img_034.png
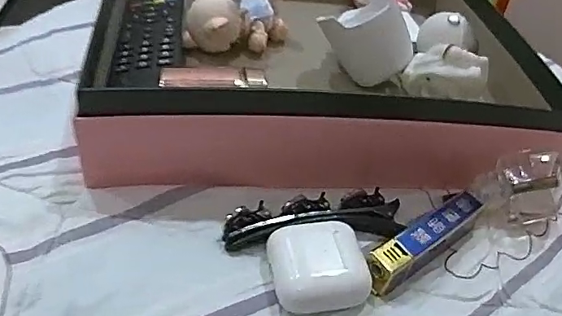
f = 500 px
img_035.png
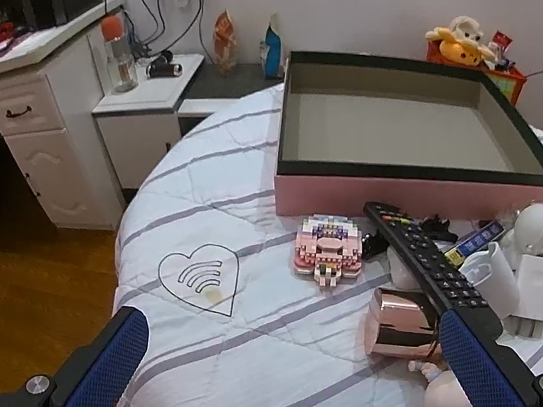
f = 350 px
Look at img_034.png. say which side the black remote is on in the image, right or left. Left.
